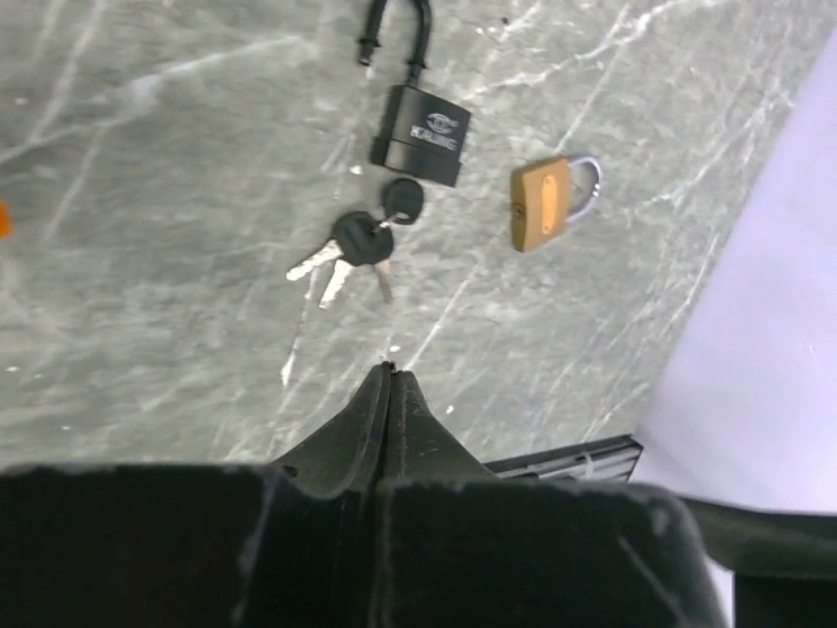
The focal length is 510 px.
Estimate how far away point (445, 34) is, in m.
0.313
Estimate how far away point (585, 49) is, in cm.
38.7
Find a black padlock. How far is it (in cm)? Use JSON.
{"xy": [420, 140], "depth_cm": 30.4}
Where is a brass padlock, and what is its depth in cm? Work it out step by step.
Position in the image: (542, 186)
Endpoints: (556, 157), (556, 236)
Apparent span = 236 - 157 = 79 px
Real span ≈ 6.5 cm
Distance = focal length * real span / apparent span = 510 * 6.5 / 79 = 42.0 cm
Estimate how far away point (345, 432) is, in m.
0.094
